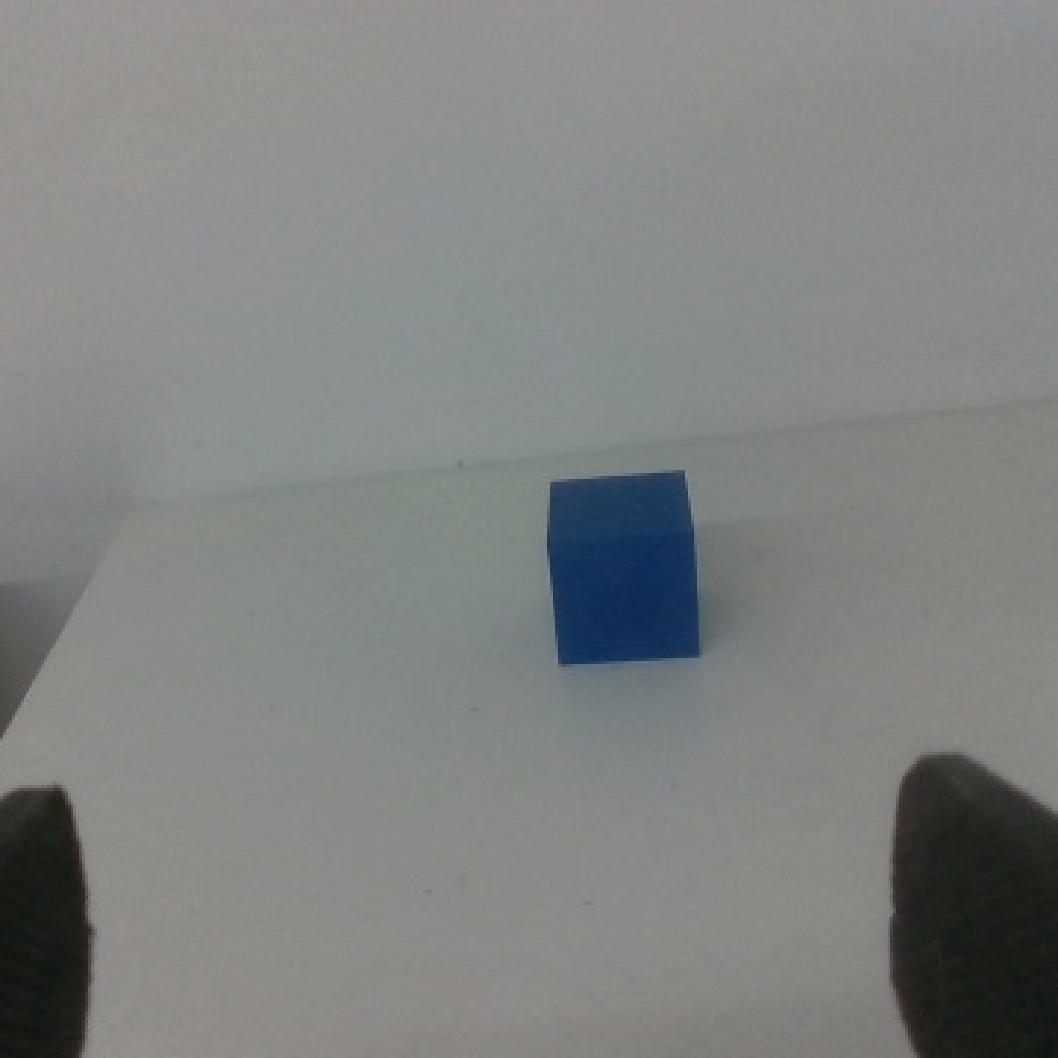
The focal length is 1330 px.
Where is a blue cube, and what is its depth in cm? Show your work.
Location: (627, 568)
Edge pixels: (615, 478), (631, 663)
Size in the image = √((631 − 615)² + (663 − 478)²) = 186 px
Physical size ≈ 6.7 cm
Distance from the camera = focal length × physical size ÷ size in the image = 1330 × 6.7 ÷ 186 = 47.9 cm
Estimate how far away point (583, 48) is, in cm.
57.2
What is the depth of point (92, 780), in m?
0.465
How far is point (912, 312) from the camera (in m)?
0.618
